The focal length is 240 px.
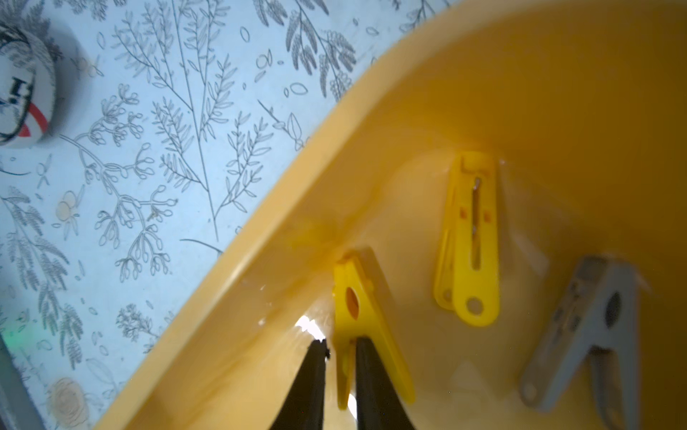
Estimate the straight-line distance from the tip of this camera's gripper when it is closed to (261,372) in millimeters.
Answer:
45

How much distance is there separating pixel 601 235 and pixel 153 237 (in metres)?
0.201

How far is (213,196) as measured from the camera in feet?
0.409

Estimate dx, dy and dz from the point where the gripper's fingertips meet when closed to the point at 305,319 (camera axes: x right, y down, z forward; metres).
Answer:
(-0.016, -0.007, 0.014)

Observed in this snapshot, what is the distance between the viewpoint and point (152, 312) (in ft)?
0.427

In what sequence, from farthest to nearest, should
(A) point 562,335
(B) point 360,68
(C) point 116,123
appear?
(C) point 116,123
(B) point 360,68
(A) point 562,335

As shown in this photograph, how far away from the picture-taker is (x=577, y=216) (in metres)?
0.090

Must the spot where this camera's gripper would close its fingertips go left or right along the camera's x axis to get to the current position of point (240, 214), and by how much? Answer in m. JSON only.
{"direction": "left", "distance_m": 0.051}

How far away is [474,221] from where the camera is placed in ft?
0.269

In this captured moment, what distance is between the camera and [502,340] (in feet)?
0.310

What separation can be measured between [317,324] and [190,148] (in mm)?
106

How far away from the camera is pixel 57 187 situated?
14.2 centimetres

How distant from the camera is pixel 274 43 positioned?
119 mm

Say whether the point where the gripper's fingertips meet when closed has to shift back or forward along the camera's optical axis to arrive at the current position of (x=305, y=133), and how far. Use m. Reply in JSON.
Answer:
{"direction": "forward", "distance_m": 0.021}

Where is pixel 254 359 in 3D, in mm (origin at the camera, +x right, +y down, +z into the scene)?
(-40, 62, 112)

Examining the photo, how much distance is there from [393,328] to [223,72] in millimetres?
141

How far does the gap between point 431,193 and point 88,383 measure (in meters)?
0.211

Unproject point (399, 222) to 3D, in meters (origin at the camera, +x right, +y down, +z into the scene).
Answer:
(0.025, 0.003, 0.101)

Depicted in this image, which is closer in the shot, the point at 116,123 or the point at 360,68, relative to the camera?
the point at 360,68

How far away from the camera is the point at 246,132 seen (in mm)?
121

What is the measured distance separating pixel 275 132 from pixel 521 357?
0.453 ft

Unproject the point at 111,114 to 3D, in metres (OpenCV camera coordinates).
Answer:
(-0.129, -0.053, 0.136)

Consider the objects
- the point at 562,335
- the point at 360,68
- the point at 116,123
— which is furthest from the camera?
the point at 116,123

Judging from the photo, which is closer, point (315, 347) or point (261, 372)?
point (315, 347)

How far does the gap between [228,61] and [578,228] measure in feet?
0.554

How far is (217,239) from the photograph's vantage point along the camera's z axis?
0.406 feet
